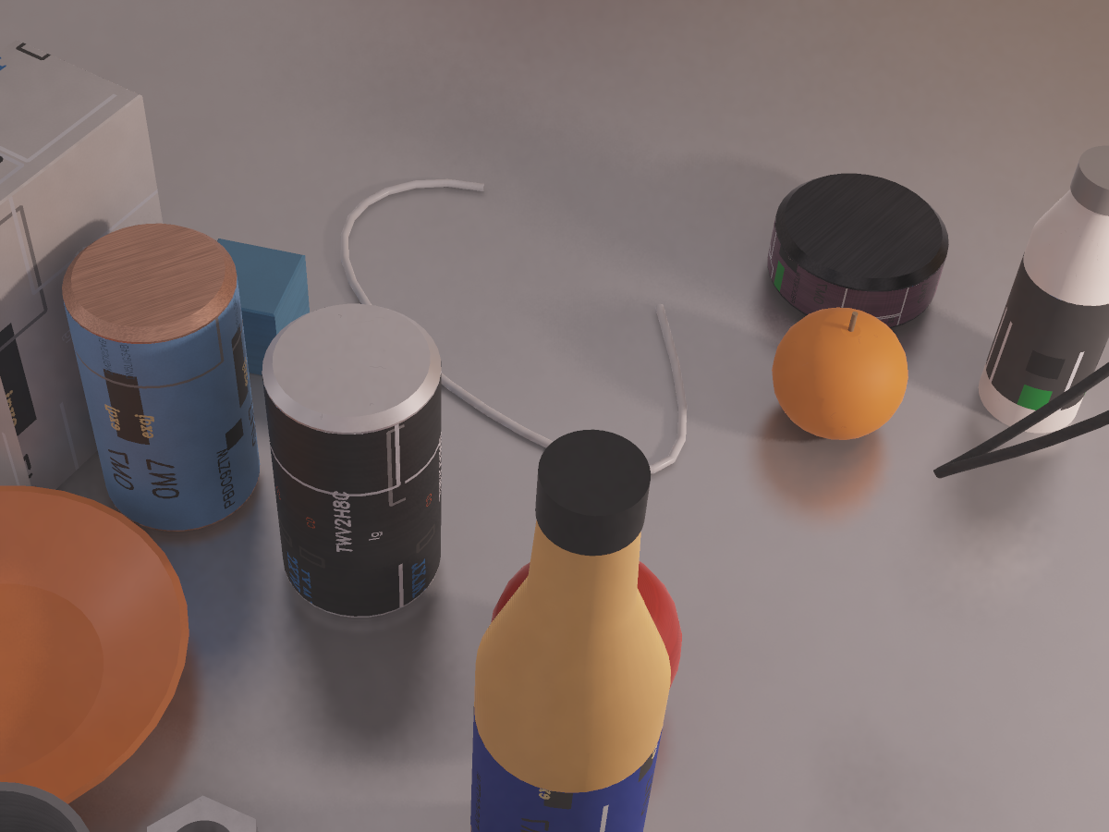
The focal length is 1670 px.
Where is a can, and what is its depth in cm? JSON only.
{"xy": [164, 373], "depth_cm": 63.7}
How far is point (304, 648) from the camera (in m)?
0.676
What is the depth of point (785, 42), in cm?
97.4
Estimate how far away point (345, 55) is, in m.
0.943
